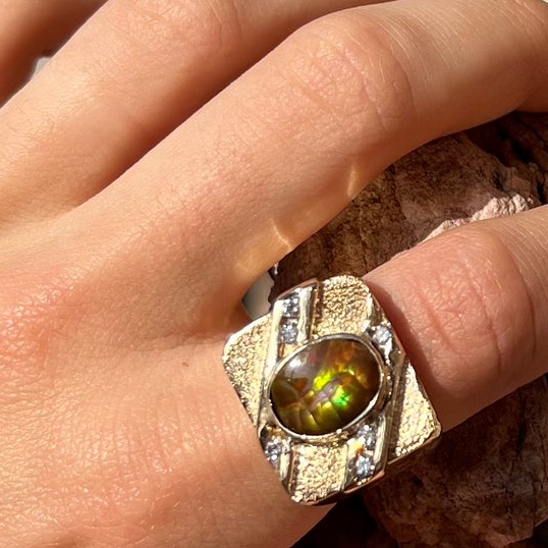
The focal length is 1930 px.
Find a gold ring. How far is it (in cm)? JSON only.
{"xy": [328, 389], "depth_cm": 19.9}
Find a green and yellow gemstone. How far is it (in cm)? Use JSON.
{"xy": [326, 386], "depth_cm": 19.9}
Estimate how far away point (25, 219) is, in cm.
22.2
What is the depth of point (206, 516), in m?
0.20
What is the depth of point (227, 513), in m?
0.20
